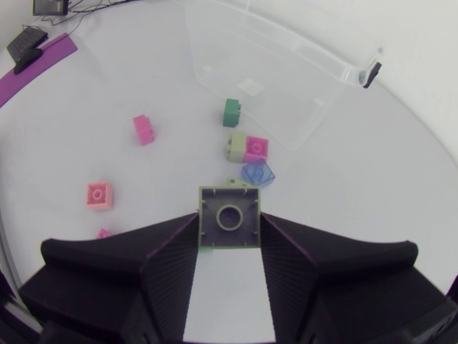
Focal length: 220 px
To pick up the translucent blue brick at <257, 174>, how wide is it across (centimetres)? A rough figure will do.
3 centimetres wide.
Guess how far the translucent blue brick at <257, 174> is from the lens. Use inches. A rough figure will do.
11 inches from the camera.
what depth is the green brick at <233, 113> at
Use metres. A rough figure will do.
About 0.31 metres from the camera.
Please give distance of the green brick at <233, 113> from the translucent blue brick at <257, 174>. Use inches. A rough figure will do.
~4 inches
